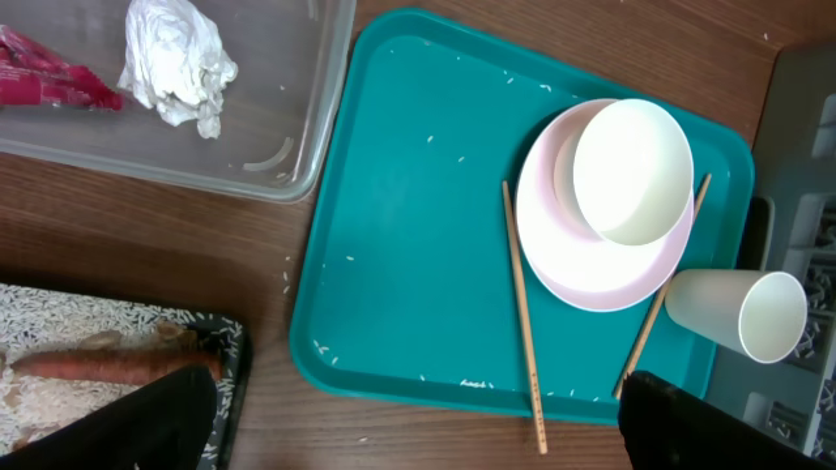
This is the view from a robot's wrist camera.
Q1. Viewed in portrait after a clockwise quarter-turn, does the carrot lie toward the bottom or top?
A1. Top.

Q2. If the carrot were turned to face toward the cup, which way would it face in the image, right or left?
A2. Right.

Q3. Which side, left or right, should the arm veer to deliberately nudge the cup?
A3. Right.

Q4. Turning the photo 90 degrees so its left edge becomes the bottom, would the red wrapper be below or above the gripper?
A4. Below.

